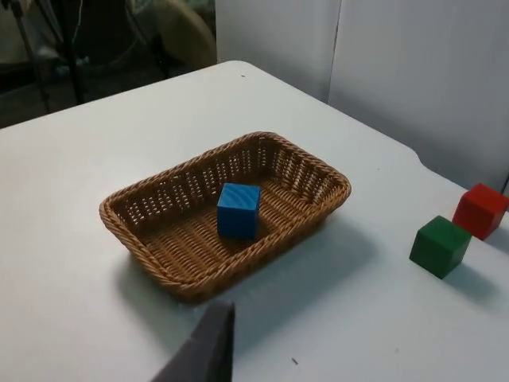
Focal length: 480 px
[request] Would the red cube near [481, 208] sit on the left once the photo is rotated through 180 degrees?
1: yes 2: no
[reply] 1: yes
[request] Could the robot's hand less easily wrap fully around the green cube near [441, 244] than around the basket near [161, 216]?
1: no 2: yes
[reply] 1: no
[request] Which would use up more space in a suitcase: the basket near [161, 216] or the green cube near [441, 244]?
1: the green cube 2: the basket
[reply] 2: the basket
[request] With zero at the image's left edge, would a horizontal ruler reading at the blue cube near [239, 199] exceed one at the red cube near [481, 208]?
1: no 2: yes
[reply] 1: no
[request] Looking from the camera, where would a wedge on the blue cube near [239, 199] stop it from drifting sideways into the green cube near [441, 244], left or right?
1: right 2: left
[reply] 1: right
